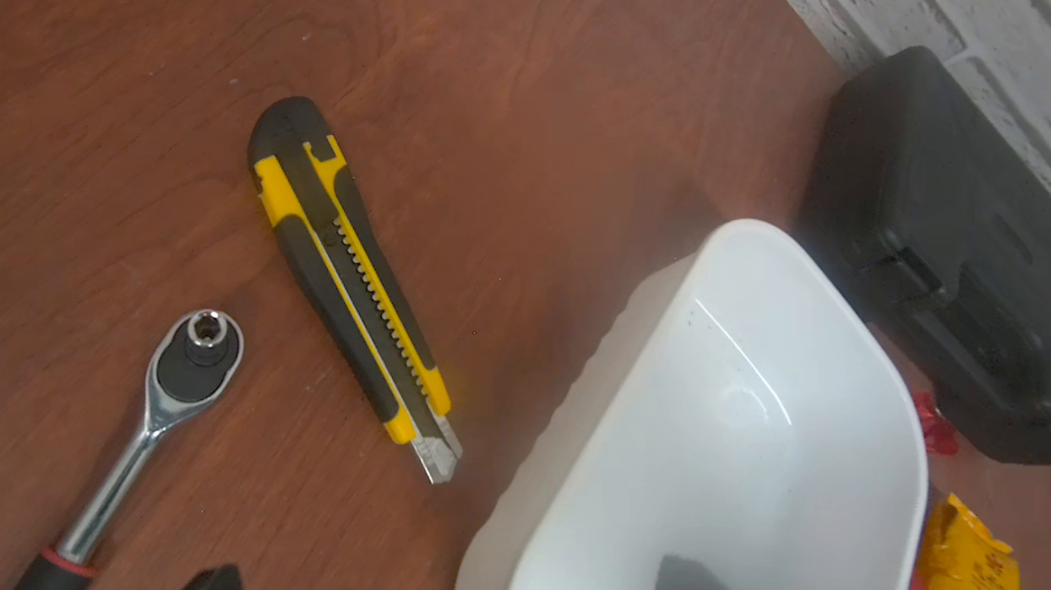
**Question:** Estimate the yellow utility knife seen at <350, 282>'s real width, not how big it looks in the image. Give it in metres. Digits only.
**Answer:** 0.035

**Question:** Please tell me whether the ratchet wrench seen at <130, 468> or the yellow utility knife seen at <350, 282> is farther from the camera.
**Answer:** yellow utility knife

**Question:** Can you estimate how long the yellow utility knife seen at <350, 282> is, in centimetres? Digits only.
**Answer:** 16.3

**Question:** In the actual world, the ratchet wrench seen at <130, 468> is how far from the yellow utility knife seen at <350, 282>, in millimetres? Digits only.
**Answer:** 98

